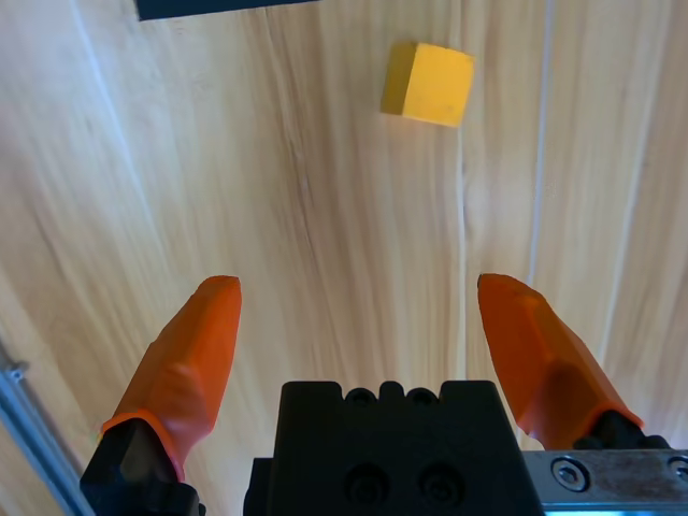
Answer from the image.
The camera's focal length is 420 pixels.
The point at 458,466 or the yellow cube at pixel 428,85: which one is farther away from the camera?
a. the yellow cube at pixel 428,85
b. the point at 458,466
a

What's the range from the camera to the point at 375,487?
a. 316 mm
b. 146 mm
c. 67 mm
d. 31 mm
c

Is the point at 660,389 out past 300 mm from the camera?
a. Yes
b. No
a

